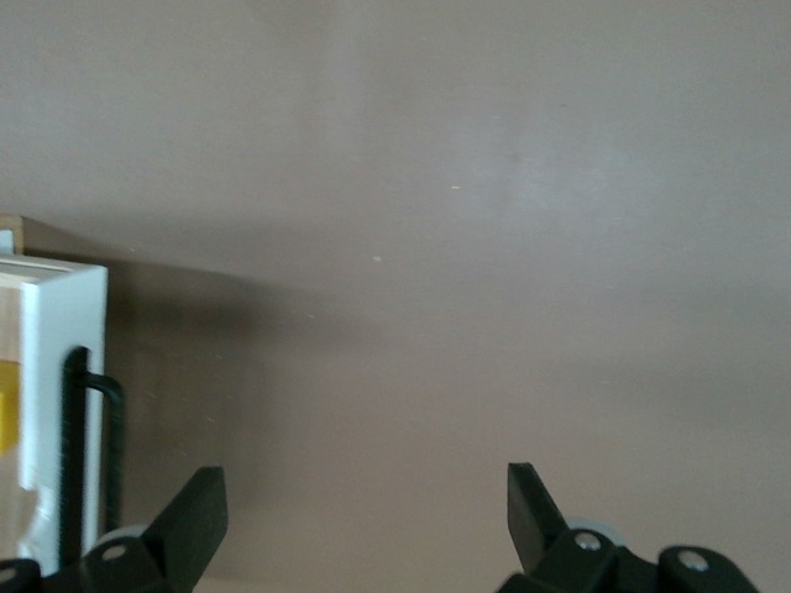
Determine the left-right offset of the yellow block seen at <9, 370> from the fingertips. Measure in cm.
Left: 28.3 centimeters
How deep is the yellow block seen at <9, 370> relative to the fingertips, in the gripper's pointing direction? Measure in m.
0.198 meters
